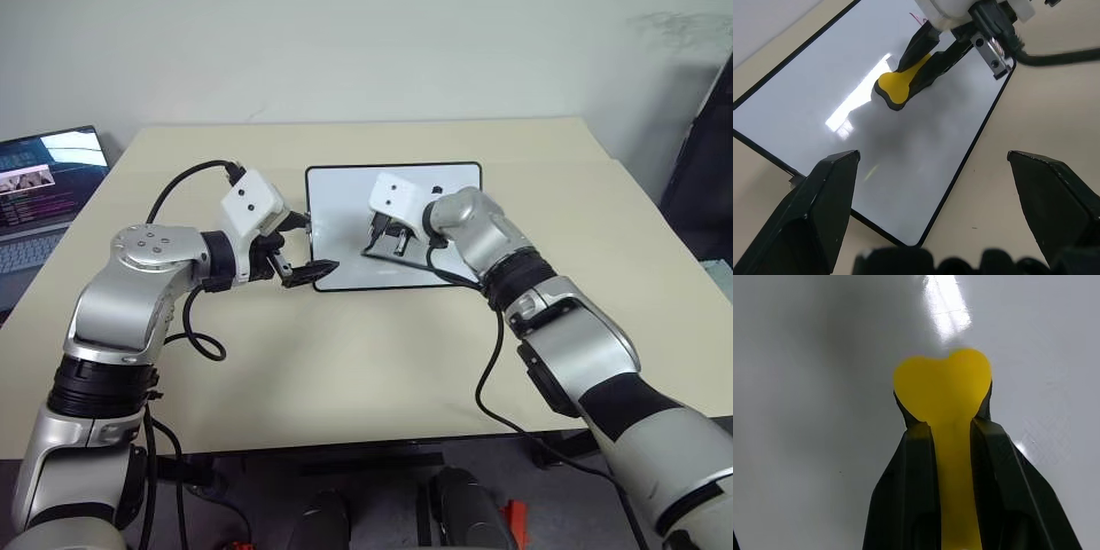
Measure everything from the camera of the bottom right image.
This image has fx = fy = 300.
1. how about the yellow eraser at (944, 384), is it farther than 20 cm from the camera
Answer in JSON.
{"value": false}
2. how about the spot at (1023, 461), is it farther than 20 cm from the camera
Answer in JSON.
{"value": false}
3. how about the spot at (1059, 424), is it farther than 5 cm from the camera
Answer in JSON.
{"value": true}
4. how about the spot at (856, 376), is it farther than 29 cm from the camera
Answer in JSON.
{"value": false}
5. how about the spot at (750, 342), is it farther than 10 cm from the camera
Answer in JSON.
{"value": true}
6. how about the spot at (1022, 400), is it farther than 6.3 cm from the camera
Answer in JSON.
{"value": true}
